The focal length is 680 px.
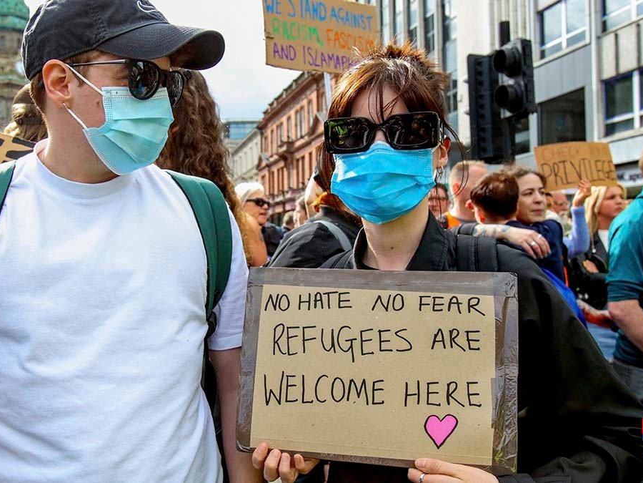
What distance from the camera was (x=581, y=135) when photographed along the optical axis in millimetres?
19616

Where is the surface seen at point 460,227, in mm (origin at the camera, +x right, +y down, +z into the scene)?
(753, -78, 3729)

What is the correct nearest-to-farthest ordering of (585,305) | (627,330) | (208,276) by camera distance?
(208,276) < (627,330) < (585,305)

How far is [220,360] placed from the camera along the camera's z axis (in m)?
1.88

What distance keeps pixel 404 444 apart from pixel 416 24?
97.9 ft

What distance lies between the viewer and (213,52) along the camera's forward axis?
1884 mm

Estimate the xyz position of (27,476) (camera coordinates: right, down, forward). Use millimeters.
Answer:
(-672, 538, 1521)

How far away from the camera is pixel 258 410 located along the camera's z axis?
161 cm

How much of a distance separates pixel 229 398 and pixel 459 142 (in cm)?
99

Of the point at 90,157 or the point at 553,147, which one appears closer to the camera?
the point at 90,157

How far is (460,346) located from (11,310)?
1.03 meters

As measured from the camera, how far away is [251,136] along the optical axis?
7570cm

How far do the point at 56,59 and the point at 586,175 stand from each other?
6058 mm

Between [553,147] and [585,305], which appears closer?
[585,305]

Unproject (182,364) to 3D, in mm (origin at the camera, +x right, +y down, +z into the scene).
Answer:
(-345, 306, 1672)

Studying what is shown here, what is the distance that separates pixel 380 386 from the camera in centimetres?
157

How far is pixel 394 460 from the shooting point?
1.53 metres

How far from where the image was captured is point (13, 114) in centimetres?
299

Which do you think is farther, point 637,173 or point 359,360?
point 637,173

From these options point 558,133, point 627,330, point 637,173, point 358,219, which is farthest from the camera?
point 558,133

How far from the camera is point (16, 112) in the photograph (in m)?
2.94

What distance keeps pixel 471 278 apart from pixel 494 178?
9.61 feet

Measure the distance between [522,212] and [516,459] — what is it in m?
3.55
